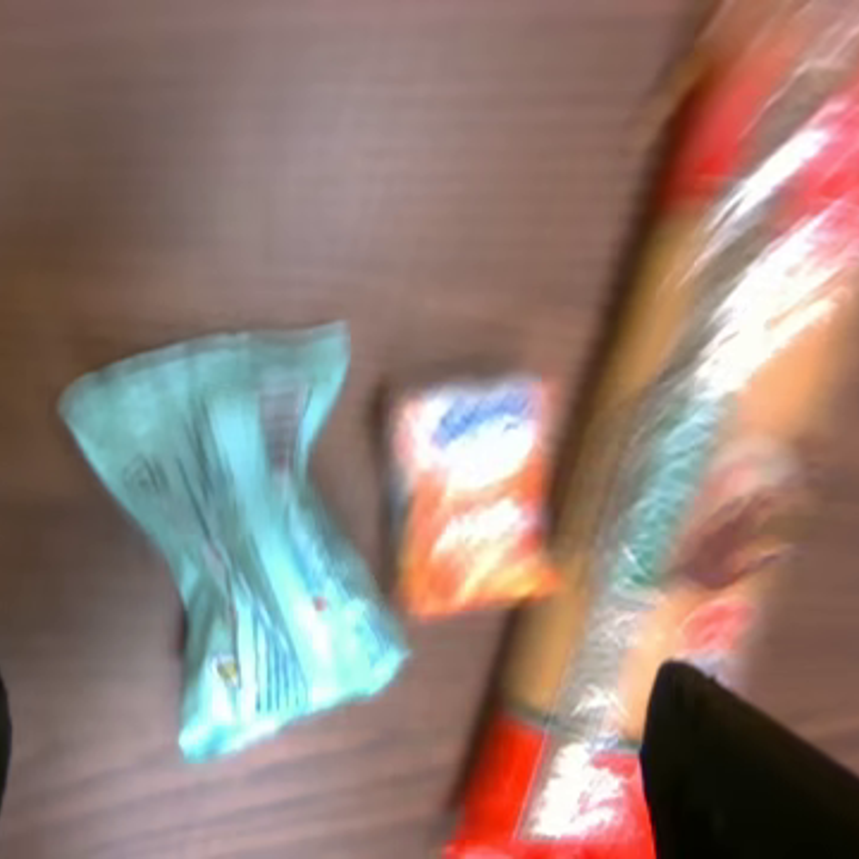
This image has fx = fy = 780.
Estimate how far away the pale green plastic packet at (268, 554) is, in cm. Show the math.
Actual size ≈ 12.4 cm
Edge pixels: (193, 341), (323, 707)
Size in pixels = √((323 - 193)² + (707 - 341)²) = 388 px
Distance = focal length · actual size / size in pixels = 780 · 12.4 / 388 = 24.9 cm
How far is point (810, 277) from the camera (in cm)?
23.7
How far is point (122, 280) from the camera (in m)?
0.23
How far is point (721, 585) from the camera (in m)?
0.26
